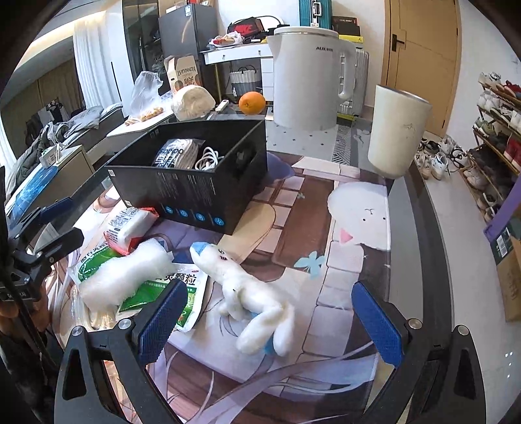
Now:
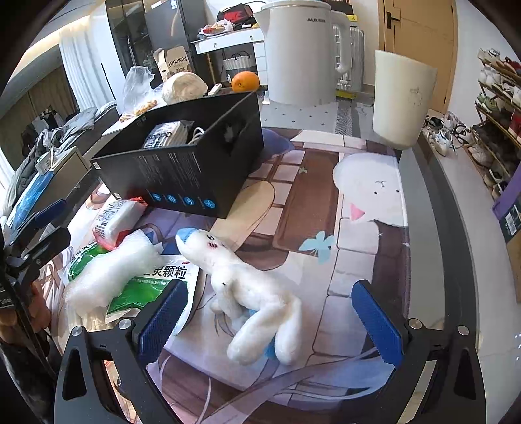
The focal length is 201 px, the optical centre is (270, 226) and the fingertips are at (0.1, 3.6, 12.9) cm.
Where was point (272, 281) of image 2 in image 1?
[272, 290]
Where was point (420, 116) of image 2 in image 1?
[412, 149]
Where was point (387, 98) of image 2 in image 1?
[382, 132]
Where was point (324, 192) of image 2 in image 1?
[319, 217]
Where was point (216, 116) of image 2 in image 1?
[230, 143]
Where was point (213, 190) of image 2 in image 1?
[224, 210]
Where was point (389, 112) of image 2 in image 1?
[383, 145]
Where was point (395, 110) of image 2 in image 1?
[389, 143]
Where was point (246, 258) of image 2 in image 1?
[249, 271]
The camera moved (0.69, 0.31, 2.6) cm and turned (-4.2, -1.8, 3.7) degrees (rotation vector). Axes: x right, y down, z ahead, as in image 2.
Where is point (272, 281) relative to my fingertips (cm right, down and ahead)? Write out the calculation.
Match in image 1: (272, 290)
Lens distortion: small
With the camera's turn undone = (272, 290) rotated by (4.2, 1.8, -3.7) degrees = (282, 274)
Parallax in x = 282 - 272 = 10 px
Pixels from centre = 282 - 270 = 12 px
Depth = (focal length · move right - pixels from centre · move ahead) / parallax = (201 · 0.69 - 12 · 2.6) / 10 = (138.69 - 31.2) / 10 = 107.49 / 10 = 10.7 cm
Right of the camera = (x - centre x) · depth / focal length = (272 - 270) · 10.7 / 201 = 0.1 cm
Down from the camera = (y - centre y) · depth / focal length = (281 - 226) · 10.7 / 201 = 2.9 cm
Offset = (right, down, depth) - fingertips = (0.1, 2.9, 10.7) - (0.1, 3.6, 12.9) = (0.0, -0.7, -2.2) cm
If I closed now, would that point be between the fingertips? maybe
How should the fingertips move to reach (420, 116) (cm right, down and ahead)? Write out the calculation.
Match in image 1: (412, 149)
Lens distortion: too large to triangulate
Estimated depth ≈ 16.5 cm
Right of the camera ≈ 18.4 cm
Down from the camera ≈ -13.4 cm
Offset = (right, down, depth) - fingertips = (18.4, -13.4, 16.5) - (0.1, 3.6, 12.9) = (18.3, -17.0, 3.6) cm
If I closed now, would that point be between the fingertips? no
